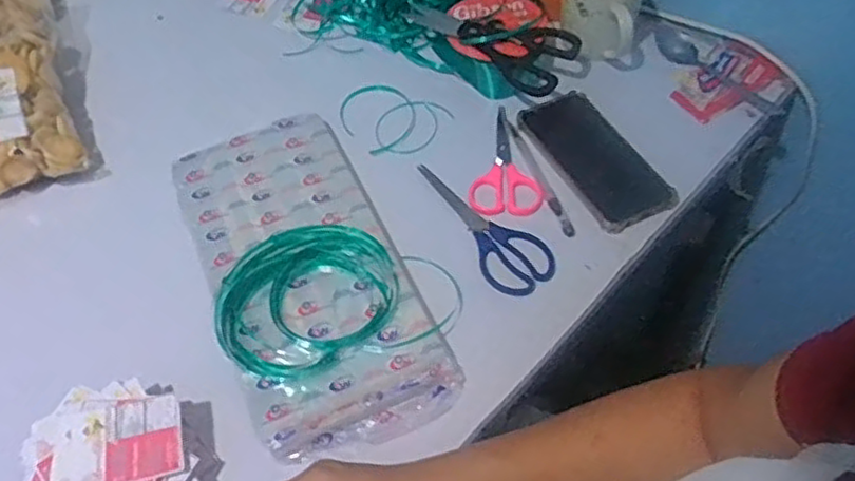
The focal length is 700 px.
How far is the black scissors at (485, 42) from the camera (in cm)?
74.5
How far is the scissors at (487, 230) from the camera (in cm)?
65.0
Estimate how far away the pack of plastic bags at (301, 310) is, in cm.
61.7
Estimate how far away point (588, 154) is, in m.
0.67
